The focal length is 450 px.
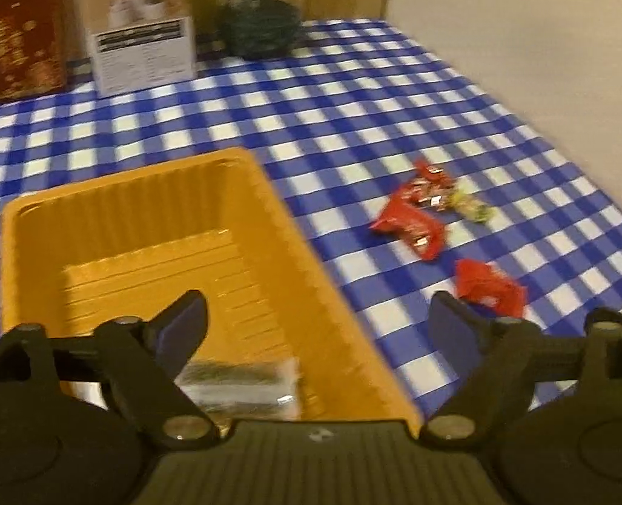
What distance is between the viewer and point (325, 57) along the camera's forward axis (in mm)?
632

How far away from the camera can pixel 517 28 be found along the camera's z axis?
0.521 m

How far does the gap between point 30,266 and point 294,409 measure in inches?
8.51

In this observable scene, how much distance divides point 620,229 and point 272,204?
0.405m

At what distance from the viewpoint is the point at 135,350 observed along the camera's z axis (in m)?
0.088

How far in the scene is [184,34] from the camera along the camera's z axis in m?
0.502

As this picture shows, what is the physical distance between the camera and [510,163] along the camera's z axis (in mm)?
503

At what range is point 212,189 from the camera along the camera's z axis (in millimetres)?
371

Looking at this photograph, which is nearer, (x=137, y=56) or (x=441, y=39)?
(x=137, y=56)

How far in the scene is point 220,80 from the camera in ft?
1.849

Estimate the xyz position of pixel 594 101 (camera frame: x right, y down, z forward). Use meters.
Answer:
(0.353, -0.175, 0.456)

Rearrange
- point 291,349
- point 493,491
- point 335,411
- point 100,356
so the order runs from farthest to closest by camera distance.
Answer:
point 291,349 → point 335,411 → point 100,356 → point 493,491

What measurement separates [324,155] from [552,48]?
0.340 m

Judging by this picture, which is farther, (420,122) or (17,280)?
(420,122)

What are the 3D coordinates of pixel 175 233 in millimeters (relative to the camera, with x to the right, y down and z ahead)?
(-117, -15, 377)

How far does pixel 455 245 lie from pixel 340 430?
36.7 centimetres

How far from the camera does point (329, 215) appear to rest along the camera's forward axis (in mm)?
420

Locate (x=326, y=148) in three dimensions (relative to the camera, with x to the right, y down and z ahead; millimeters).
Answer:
(16, -115, 487)

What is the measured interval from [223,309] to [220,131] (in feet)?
0.774

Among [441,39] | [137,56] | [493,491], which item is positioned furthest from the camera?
[441,39]

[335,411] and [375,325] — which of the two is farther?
[375,325]

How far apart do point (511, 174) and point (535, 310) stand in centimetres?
19.5

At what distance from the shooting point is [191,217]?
375mm
